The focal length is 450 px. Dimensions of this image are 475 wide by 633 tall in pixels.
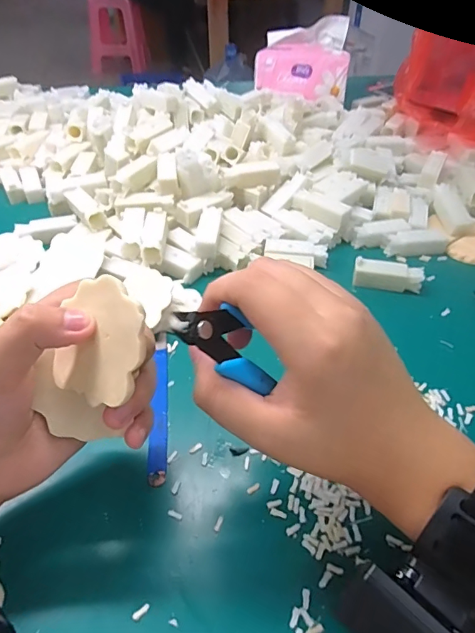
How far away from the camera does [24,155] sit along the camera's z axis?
1.806 feet

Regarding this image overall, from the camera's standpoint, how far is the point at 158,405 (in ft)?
1.057

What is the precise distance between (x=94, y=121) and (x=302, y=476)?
49.2 cm

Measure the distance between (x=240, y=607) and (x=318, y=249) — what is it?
0.305 m

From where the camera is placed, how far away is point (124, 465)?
29.0cm

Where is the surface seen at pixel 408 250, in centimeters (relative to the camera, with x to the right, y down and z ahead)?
(17.3, -6.7, 45.5)

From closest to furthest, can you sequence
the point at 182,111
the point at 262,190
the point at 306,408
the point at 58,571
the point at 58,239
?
1. the point at 306,408
2. the point at 58,571
3. the point at 58,239
4. the point at 262,190
5. the point at 182,111

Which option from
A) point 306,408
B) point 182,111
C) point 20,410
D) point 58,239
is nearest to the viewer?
point 306,408

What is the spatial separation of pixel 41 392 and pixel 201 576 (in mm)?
131

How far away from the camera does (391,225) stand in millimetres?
469

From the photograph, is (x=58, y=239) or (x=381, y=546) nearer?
(x=381, y=546)

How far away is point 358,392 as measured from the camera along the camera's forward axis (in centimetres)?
19.1

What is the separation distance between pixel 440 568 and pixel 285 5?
250.6cm

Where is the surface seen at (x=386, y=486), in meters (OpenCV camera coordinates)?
(0.067, 0.076, 0.202)

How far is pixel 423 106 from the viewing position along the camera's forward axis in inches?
25.65

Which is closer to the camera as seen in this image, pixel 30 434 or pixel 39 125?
pixel 30 434

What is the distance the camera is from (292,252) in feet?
1.419

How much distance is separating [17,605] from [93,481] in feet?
0.237

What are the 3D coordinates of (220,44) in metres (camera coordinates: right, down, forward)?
(-0.075, -1.233, 2.040)

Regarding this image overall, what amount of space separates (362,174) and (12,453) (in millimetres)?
451

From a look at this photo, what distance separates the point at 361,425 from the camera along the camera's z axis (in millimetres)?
194

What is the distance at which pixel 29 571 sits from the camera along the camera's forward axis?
24.6 cm
